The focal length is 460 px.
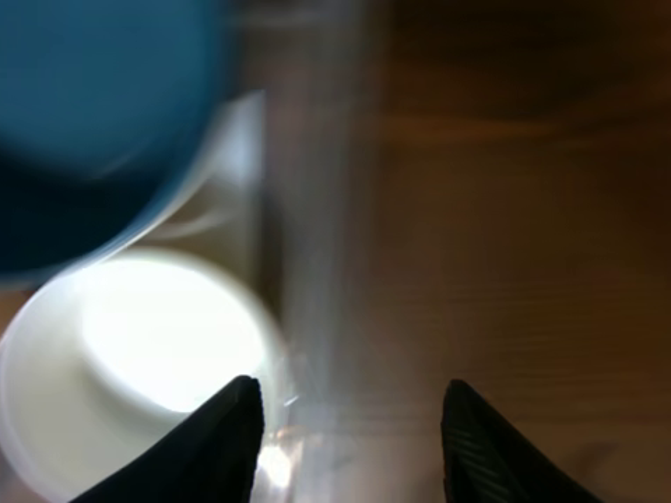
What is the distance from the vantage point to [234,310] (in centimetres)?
25.7

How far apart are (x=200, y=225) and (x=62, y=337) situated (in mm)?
102

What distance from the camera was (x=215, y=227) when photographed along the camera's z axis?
0.250 meters

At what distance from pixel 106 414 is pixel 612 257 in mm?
308

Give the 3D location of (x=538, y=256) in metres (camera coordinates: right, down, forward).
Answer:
(0.117, 0.003, 0.258)

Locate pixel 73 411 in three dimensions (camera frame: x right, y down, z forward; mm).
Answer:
(-151, 92, 264)

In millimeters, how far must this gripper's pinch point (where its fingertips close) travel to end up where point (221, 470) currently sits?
28

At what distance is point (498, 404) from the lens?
0.270m

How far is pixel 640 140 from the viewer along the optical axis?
0.250 m

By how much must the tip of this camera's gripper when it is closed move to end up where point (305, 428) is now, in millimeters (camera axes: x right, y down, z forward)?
(-20, 70, 174)

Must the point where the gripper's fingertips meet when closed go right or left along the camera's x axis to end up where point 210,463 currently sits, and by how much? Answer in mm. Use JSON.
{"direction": "left", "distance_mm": 22}

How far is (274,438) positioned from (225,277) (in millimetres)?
101

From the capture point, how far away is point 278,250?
0.831 ft

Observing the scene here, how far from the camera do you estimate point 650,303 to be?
0.263 metres

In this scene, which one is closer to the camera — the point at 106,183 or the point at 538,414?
the point at 106,183

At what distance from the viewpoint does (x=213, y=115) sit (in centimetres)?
24.0

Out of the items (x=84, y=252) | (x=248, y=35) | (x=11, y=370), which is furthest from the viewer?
(x=11, y=370)

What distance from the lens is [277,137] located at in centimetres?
24.5

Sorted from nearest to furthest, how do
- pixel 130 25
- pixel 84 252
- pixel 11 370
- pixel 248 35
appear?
pixel 84 252, pixel 130 25, pixel 248 35, pixel 11 370

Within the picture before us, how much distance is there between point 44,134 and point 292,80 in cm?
12.4

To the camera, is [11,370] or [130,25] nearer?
[130,25]

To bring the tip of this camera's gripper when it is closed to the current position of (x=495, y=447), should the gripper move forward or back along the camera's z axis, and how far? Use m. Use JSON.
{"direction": "back", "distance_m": 0.027}

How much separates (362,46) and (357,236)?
102mm

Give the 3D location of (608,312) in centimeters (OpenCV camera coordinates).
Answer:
(16.2, 3.6, 26.3)

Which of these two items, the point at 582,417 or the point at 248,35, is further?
the point at 582,417

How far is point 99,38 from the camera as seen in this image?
0.687ft

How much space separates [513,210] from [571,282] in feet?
0.183
